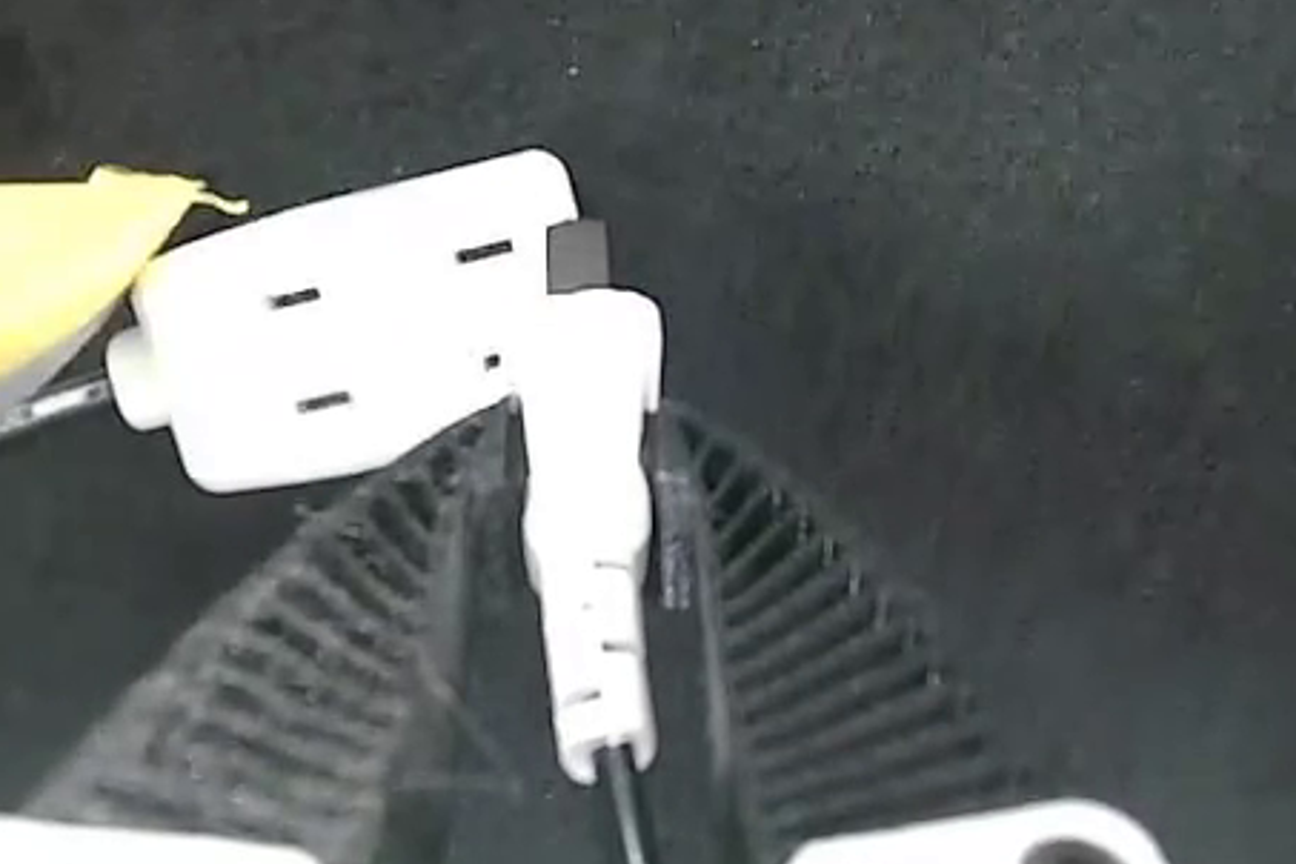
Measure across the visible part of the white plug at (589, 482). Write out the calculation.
True size ~ 4.5 cm
Opposite edges: (589, 290), (589, 782)
Apparent size = 782 - 290 = 492 px
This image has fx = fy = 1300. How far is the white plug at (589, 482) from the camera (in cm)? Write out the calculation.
Depth = focal length * true size / apparent size = 1300 * 4.5 / 492 = 11.9 cm
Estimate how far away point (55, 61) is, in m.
0.156
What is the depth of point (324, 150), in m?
0.156
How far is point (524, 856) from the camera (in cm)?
16.1
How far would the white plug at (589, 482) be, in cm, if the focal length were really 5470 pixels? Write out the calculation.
Depth = focal length * true size / apparent size = 5470 * 4.5 / 492 = 50.0 cm
